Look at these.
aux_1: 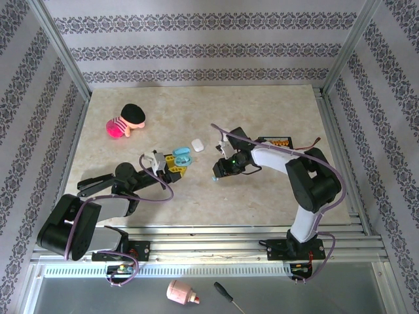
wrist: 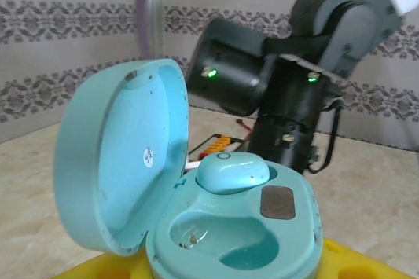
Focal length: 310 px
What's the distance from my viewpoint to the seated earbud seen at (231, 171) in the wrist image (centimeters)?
8.6 cm.
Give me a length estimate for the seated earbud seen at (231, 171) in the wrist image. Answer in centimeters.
2.0 cm.
